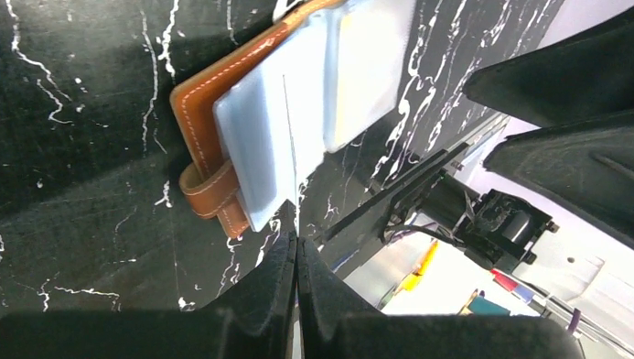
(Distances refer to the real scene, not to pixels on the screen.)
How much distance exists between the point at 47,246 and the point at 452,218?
1.487 ft

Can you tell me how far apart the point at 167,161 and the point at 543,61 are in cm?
18.2

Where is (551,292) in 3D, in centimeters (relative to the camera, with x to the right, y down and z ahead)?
(25.6, 12.4, 43.5)

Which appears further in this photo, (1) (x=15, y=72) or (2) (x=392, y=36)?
(2) (x=392, y=36)

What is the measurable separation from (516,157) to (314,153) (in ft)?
0.366

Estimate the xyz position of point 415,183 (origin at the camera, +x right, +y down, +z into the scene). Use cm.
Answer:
(11.8, 0.5, 48.2)

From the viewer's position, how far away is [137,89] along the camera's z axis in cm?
13.4

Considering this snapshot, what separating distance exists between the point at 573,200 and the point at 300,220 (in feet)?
0.594

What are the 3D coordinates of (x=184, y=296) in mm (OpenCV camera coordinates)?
(-80, 71, 234)

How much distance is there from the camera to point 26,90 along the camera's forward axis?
10.7 centimetres

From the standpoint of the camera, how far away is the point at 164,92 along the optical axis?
14.3 cm

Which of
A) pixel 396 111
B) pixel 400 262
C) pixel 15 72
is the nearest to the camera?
pixel 15 72

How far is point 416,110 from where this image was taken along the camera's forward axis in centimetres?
35.6

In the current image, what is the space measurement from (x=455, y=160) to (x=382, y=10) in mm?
406

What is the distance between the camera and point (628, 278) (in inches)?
16.26

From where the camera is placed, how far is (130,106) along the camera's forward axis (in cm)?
13.5

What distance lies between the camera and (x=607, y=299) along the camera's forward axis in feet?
1.364

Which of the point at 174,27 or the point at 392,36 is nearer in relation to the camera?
the point at 174,27

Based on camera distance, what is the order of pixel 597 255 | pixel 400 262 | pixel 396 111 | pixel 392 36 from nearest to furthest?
pixel 392 36, pixel 396 111, pixel 597 255, pixel 400 262

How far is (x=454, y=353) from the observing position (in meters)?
0.031

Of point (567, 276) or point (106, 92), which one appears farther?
point (567, 276)

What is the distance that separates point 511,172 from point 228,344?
153mm

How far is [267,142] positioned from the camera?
183mm
